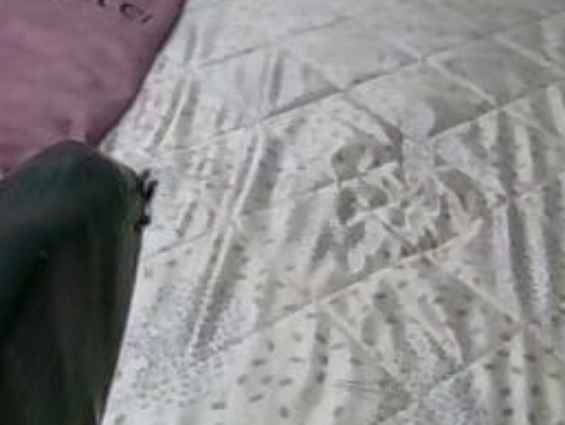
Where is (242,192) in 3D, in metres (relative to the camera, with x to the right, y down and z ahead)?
(-0.029, -0.015, 0.680)

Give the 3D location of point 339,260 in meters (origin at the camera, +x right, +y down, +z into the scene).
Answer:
(0.041, 0.034, 0.629)

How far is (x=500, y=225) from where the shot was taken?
665mm

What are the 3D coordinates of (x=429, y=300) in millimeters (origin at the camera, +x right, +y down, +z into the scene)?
(100, 59, 604)

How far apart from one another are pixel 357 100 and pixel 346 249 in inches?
7.64

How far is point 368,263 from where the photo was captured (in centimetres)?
62.8

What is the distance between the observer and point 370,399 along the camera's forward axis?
21.32 inches

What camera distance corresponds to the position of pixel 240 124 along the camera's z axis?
0.75 m

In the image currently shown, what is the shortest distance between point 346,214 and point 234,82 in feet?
0.65

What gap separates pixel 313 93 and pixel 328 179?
121mm

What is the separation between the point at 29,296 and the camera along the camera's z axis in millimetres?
73

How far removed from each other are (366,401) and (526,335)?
0.12 metres

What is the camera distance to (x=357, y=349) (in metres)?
0.57

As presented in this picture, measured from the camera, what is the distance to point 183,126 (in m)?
0.74

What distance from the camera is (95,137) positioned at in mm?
708

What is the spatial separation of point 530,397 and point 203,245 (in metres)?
0.24

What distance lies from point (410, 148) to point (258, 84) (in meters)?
0.15

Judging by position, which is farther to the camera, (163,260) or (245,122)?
(245,122)

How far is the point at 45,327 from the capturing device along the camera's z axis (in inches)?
2.98
